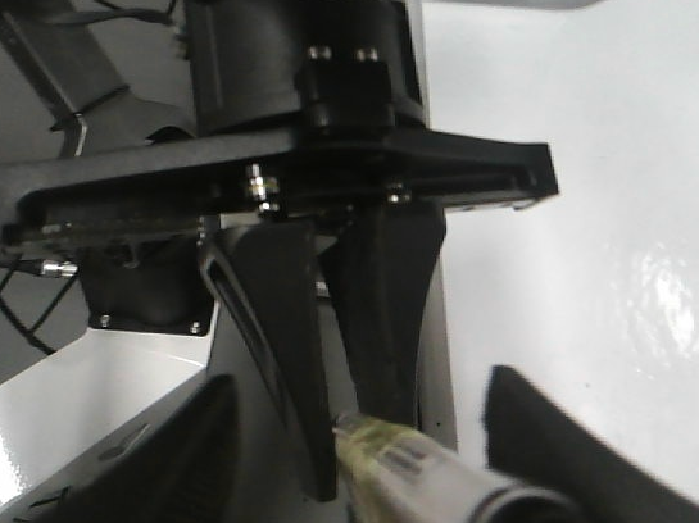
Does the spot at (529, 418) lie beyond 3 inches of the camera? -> yes
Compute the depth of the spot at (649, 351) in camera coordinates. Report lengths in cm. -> 31.8 centimetres
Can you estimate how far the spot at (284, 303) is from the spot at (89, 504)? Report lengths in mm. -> 63 millimetres
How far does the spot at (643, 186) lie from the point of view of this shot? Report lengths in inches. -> 14.3 inches
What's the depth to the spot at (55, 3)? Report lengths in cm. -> 37.6 centimetres
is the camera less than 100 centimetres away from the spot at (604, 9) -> yes
